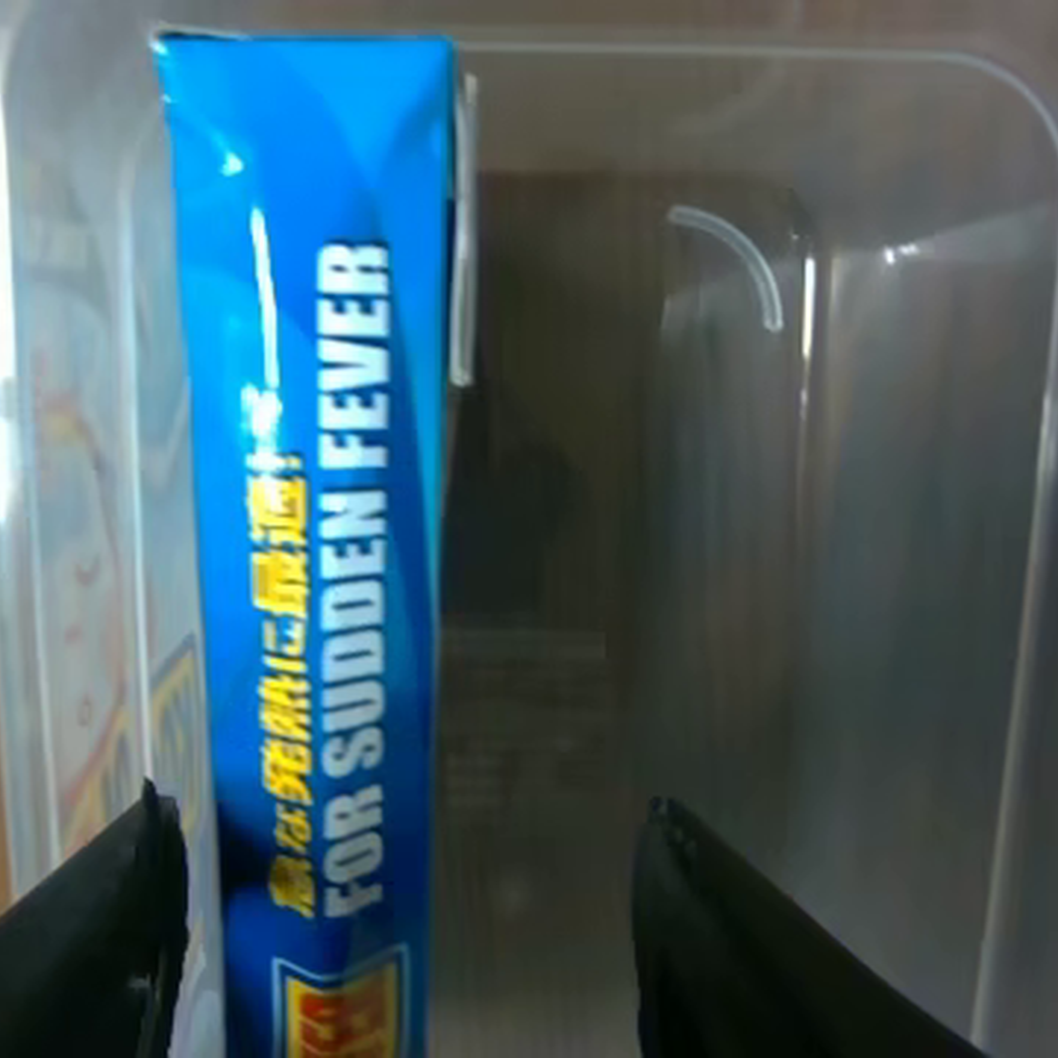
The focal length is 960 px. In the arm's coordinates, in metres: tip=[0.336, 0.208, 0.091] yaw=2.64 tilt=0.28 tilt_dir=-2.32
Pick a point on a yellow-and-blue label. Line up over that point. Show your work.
Yellow-and-blue label: pixel (321, 509)
Spot straight below the gripper: (375, 614)
Offset right in the picture ≈ -0.008 m
Offset up in the picture ≈ 0.039 m
Picture right, in the arm's axes = (cos(yaw), sin(yaw)) = (cos(2.64), sin(2.64)) = (-0.877, 0.481)
Picture up, in the arm's axes = (-sin(yaw), cos(yaw)) = (-0.481, -0.877)
Move = offset right * picture right + offset up * picture up = -0.008 * (-0.877, 0.481) + 0.039 * (-0.481, -0.877) = (-0.012, -0.038) m
Goal = tip + move = (0.336, 0.208) + (-0.012, -0.038) = (0.324, 0.170) m
Distance to move = sqrt((-0.012)^2 + (-0.038)^2) = 0.040 m
Lined up before the move (within 0.02 m)? 0.040 >= 0.02, so no
